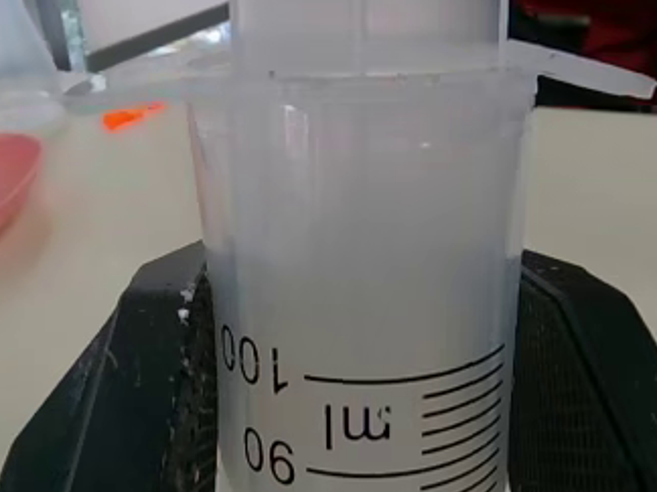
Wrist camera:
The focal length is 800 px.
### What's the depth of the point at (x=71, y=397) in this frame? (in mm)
Approx. 68 mm.

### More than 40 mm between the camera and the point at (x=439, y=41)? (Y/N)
Y.

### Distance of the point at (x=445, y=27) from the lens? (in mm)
Approx. 76 mm.

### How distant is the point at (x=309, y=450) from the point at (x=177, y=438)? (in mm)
Approx. 19 mm.

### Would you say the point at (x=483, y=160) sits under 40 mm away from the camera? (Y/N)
N.

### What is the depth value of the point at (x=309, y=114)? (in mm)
Approx. 73 mm.

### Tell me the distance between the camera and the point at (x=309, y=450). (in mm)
Approx. 81 mm.

